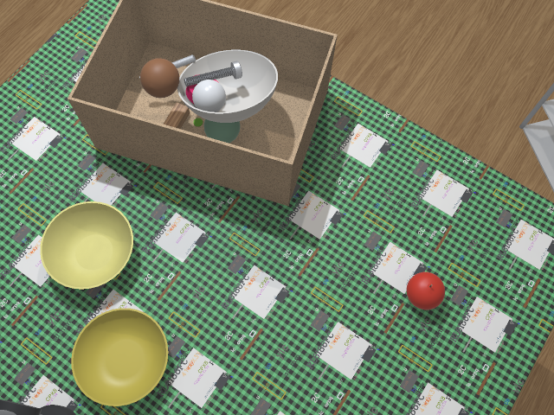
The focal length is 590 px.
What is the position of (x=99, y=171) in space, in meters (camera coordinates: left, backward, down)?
(0.329, -1.084, -0.066)

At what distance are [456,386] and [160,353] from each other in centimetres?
48.1

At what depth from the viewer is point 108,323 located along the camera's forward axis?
96.0 cm

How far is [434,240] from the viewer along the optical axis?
1.04 m

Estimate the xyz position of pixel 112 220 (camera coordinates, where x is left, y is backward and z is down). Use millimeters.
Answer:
(289, -1025, 23)

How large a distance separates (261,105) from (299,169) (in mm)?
135

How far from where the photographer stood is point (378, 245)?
1.04 metres

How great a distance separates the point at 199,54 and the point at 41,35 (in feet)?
3.78

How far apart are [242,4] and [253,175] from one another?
1.33m

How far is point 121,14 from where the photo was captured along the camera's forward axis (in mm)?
1032

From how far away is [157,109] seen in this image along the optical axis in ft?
3.71

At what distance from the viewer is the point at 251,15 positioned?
1.02 meters

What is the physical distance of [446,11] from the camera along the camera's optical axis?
2.13 meters

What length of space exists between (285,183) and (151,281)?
286 millimetres

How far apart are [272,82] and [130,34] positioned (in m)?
0.29

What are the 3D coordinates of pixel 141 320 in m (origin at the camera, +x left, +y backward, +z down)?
(0.222, -0.959, 0.185)

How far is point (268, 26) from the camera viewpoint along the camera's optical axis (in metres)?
1.03

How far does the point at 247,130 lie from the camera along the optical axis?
1.12 metres
